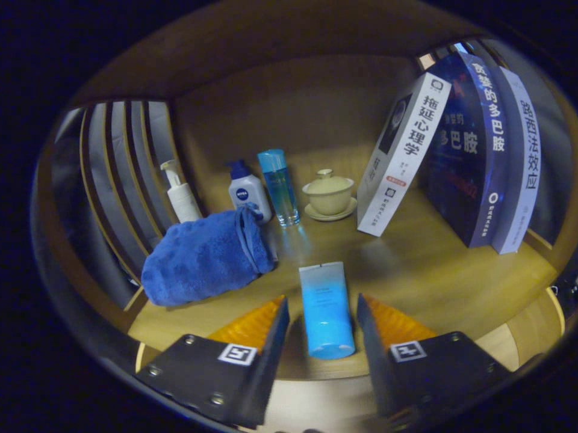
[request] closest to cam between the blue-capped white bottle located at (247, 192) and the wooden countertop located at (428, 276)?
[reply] Looks like the wooden countertop.
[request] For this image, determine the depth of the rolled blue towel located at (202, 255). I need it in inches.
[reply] Estimated at 7.4 inches.
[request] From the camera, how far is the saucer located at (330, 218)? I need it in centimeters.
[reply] 29.2 centimeters or so.
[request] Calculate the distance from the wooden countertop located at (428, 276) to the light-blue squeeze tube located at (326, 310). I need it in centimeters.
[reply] ~11.1 centimeters
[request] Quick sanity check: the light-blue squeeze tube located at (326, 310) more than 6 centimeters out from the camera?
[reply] yes
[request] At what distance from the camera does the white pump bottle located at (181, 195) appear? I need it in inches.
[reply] Its depth is about 12.3 inches.
